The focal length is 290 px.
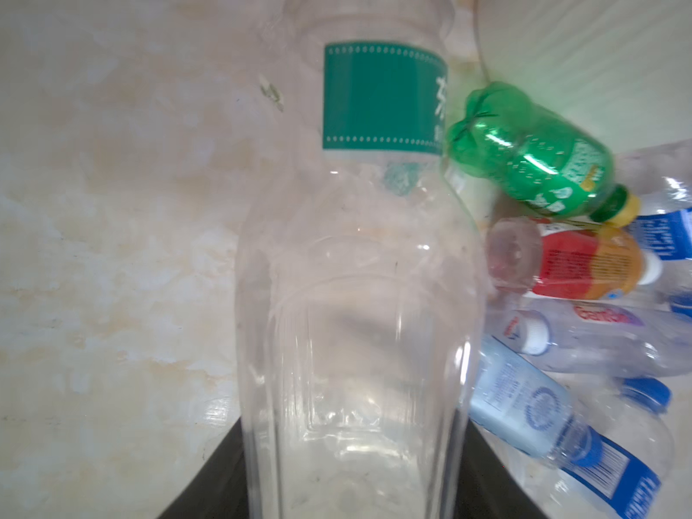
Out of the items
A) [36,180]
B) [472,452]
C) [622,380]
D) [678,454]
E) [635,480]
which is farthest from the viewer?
[678,454]

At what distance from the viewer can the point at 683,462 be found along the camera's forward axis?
1.027ft

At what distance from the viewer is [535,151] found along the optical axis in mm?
199

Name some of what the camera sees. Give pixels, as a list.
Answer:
- clear bottle (354, 292)

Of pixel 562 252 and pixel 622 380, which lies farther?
pixel 622 380

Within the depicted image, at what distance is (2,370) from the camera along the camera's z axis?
20.2cm

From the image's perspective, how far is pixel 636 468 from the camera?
231 mm

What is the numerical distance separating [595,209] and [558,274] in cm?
7.9

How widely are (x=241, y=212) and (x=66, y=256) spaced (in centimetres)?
12.2

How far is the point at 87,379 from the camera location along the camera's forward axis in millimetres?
211

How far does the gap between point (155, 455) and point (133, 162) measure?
20.2 centimetres

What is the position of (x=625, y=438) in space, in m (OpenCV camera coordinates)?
(0.228, 0.137, 0.241)

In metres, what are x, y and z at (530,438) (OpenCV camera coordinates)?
(0.131, 0.118, 0.210)

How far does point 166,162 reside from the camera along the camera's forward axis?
0.210m

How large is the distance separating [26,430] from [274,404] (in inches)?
9.54

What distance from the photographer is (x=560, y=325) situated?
222mm

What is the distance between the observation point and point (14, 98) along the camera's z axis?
193 mm

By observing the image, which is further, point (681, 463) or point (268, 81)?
point (681, 463)
